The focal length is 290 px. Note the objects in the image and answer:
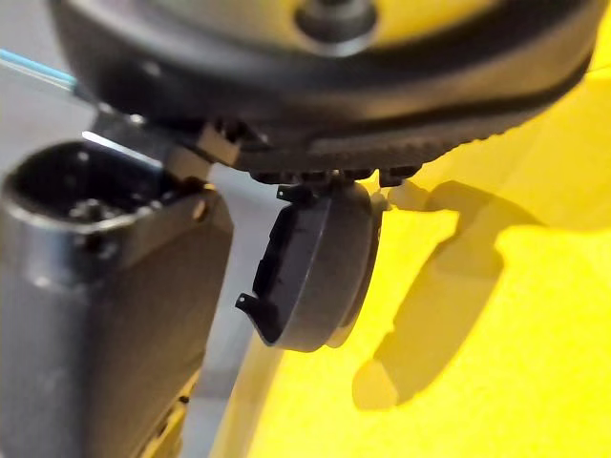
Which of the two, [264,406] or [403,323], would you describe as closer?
[403,323]

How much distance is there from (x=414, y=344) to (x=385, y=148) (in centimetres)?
9.5

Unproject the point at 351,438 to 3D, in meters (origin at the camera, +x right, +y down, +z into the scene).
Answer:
(0.018, 0.102, 0.143)

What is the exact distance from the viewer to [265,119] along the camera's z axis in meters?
0.052

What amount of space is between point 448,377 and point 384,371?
38 mm

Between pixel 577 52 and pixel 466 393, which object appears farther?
pixel 466 393

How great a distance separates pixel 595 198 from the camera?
8.0 centimetres

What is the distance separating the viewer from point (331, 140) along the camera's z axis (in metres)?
0.059

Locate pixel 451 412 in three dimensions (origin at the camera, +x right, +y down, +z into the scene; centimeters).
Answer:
(4.7, 6.1, 9.9)

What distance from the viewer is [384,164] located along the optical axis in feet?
0.240

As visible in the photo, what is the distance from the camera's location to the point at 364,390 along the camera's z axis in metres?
0.145

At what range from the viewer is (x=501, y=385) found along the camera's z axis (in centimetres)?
8.7

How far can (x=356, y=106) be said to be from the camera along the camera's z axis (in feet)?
0.158

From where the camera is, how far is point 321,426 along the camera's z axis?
0.563ft

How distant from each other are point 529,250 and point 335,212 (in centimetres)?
8.3

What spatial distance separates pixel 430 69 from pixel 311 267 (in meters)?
0.116

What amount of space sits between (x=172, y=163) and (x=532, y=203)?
11.0 cm

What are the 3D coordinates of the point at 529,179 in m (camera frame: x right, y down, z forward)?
(0.076, -0.020, 0.100)

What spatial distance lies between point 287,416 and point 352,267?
143mm

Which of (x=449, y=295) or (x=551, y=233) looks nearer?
(x=551, y=233)

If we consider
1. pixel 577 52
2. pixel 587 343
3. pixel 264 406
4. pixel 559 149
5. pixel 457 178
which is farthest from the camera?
pixel 264 406

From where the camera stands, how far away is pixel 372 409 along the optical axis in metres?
0.135

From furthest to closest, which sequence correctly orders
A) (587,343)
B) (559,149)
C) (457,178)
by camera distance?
1. (457,178)
2. (559,149)
3. (587,343)
